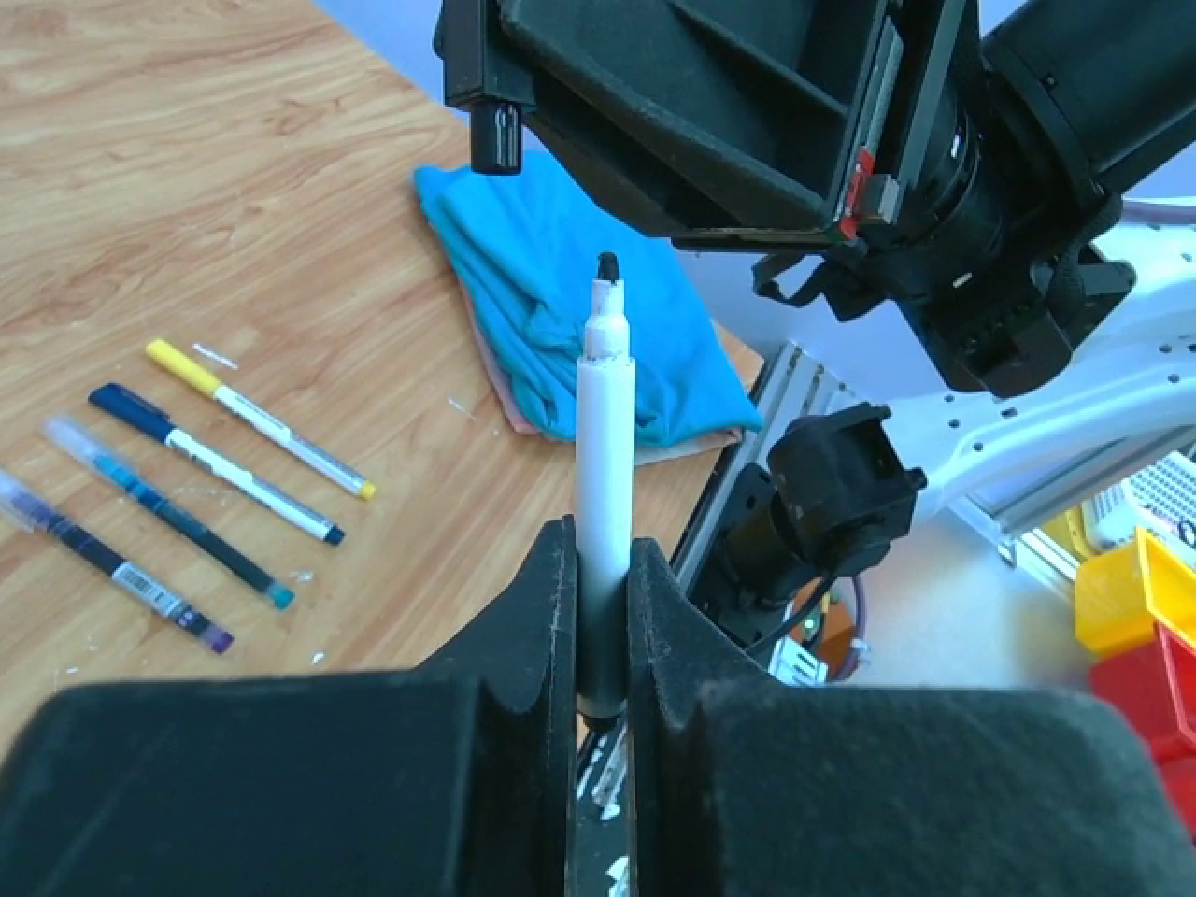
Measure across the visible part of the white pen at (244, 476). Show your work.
Actual span ≈ 13.9 cm
Edge pixels: (98, 388), (343, 536)
Span in pixels = √((343 − 98)² + (536 − 388)²) = 286 px
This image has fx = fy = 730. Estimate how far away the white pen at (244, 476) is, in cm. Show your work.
Distance from the camera = focal length × actual span / span in pixels = 730 × 13.9 / 286 = 35.5 cm
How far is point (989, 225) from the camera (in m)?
0.232
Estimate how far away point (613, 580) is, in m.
0.119
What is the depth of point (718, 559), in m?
0.504
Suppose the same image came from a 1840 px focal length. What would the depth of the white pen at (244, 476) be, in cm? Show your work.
Distance from the camera = focal length × actual span / span in pixels = 1840 × 13.9 / 286 = 89.4 cm
